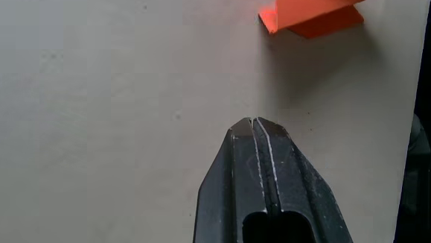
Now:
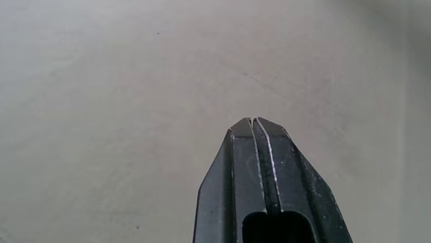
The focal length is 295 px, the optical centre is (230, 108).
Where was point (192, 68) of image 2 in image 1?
out of view
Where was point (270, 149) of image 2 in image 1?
on the gripper
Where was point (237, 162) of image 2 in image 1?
on the gripper
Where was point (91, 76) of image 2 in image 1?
out of view
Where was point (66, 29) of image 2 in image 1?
out of view
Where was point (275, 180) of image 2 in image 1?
on the gripper
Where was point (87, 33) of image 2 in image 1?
out of view
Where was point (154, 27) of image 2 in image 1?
out of view
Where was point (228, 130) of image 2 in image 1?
on the gripper
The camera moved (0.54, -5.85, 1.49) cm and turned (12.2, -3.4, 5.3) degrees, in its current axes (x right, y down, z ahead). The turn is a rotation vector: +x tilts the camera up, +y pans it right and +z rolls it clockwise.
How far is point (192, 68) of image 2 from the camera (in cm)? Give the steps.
In image 1: out of view, so can't triangulate
Depth by eye ≈ 20.7 cm
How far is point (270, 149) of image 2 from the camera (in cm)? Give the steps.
In image 1: it moves with the camera, so can't triangulate
Depth by eye ≈ 7.1 cm
